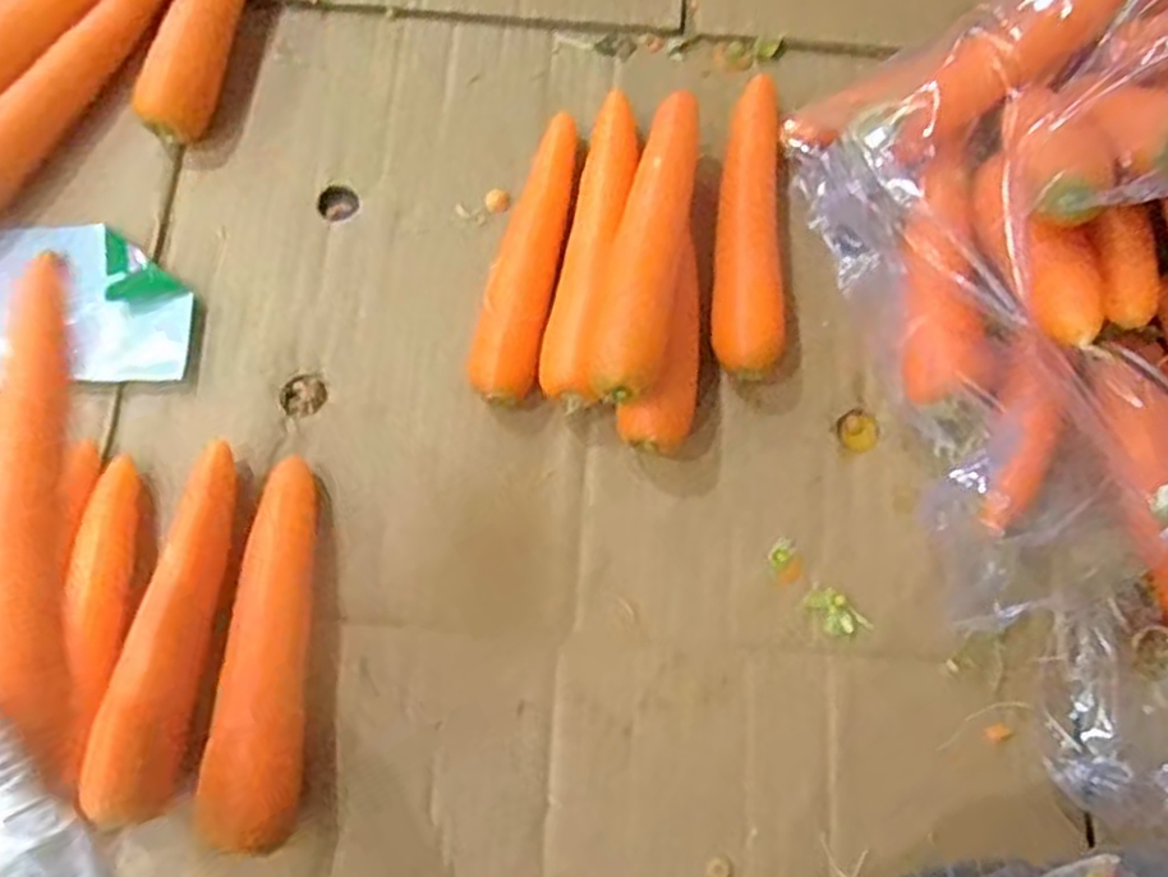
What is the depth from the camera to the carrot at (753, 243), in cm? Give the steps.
Edge pixels: (755, 75), (753, 377)
Real size across the view ~ 16.7 cm
Size in pixels = sqrt((755 - 753)**2 + (377 - 75)**2) = 302 px
Focal length ~ 890 px
Depth = focal length * real size / size in pixels = 890 * 16.7 / 302 = 49.2 cm
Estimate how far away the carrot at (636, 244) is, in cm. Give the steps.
Edge pixels: (680, 90), (619, 396)
Real size across the view ~ 15.8 cm
Size in pixels = sqrt((680 - 619)**2 + (396 - 90)**2) = 312 px
Depth = focal length * real size / size in pixels = 890 * 15.8 / 312 = 45.1 cm
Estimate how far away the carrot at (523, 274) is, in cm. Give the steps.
Edge pixels: (556, 115), (495, 401)
Real size across the view ~ 16.1 cm
Size in pixels = sqrt((556 - 495)**2 + (401 - 115)**2) = 292 px
Depth = focal length * real size / size in pixels = 890 * 16.1 / 292 = 49.1 cm
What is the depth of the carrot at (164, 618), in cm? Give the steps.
Edge pixels: (210, 445), (118, 827)
Real size across the view ~ 18.8 cm
Size in pixels = sqrt((210 - 118)**2 + (827 - 445)**2) = 393 px
Depth = focal length * real size / size in pixels = 890 * 18.8 / 393 = 42.6 cm
